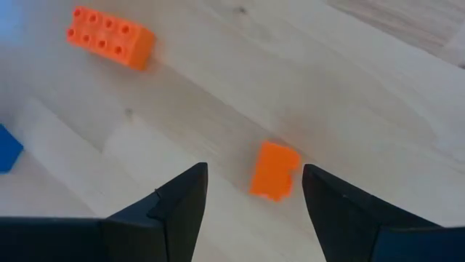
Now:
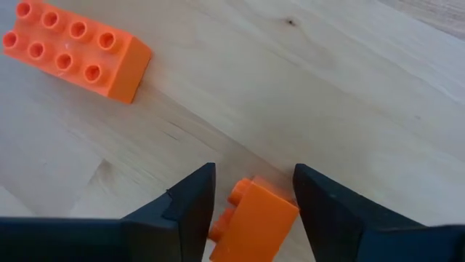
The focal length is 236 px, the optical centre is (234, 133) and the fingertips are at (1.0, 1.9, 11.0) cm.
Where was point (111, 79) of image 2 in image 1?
[129, 55]
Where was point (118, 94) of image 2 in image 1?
[134, 64]
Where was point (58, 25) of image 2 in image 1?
[97, 23]
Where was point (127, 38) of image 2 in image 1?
[138, 29]
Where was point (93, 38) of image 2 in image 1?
[117, 30]
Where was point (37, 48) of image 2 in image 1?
[86, 37]
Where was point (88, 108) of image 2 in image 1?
[116, 74]
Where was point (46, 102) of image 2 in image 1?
[90, 70]
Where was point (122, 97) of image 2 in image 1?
[137, 66]
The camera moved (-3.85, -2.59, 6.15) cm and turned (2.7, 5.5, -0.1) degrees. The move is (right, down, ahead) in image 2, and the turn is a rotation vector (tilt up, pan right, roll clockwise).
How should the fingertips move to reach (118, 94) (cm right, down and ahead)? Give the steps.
In image 1: (134, 64)
Lens distortion: small
Corrected for the turn = (134, 64) rotated by (-2.7, -5.5, 0.1) degrees = (108, 73)
Shift in y = 73 - 94 = -21 px
Pixels from centre = 73 - 133 = -60 px
Depth = (focal length * move down - pixels from centre * move ahead) / shift = (236 * (-2.59) - (-60) * 6.15) / (-21) = (-611.24 - (-369)) / (-21) = -242.24 / (-21) = 11.5 cm
Right of the camera = (x - centre x) * depth / focal length = (118 - 234) * 11.5 / 236 = -5.7 cm
Down from the camera = (y - centre y) * depth / focal length = (94 - 133) * 11.5 / 236 = -1.9 cm
From the fingertips = (right, down, depth) - fingertips = (-5.7, -1.9, 11.5) - (1.0, 1.9, 11.0) = (-6.7, -3.8, 0.5) cm
If I closed now, would that point be between the fingertips? no
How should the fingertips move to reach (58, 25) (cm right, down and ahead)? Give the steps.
In image 1: (97, 23)
Lens distortion: small, but the parallax is too slight for a reliable depth
Depth ≈ 10.2 cm
Right of the camera = (x - centre x) * depth / focal length = (58 - 234) * 10.2 / 236 = -7.6 cm
Down from the camera = (y - centre y) * depth / focal length = (25 - 133) * 10.2 / 236 = -4.7 cm
From the fingertips = (right, down, depth) - fingertips = (-7.6, -4.7, 10.2) - (1.0, 1.9, 11.0) = (-8.6, -6.6, -0.8) cm
If I closed now, would that point be between the fingertips? no
